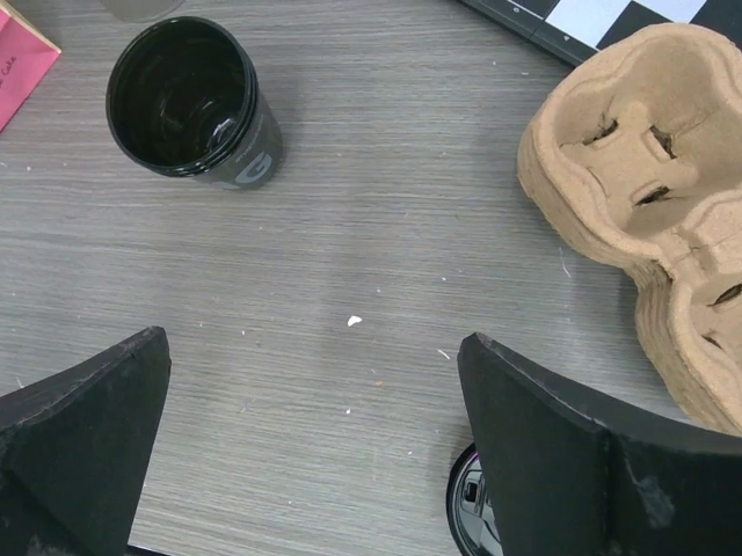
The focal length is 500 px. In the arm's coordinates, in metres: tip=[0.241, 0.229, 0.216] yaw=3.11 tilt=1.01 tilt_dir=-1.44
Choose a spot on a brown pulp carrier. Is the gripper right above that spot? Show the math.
Brown pulp carrier: at (690, 220)
Spot straight below the gripper: (392, 343)
Offset right in the image ≈ 0.153 m
Offset up in the image ≈ 0.058 m
Image right, in the arm's axes = (cos(yaw), sin(yaw)) = (cos(3.11), sin(3.11)) = (-1.000, 0.032)
Image up, in the arm's axes = (-sin(yaw), cos(yaw)) = (-0.032, -1.000)
Move = offset right × image right + offset up × image up = 0.153 × (-1.000, 0.032) + 0.058 × (-0.032, -1.000) = (-0.155, -0.053) m
Goal = tip + move = (0.241, 0.229) + (-0.155, -0.053) = (0.086, 0.176) m
Distance to move = √((-0.155)² + (-0.053)²) = 0.164 m
Lined up (within 0.02 m)? 0.164 ≥ 0.02, so no
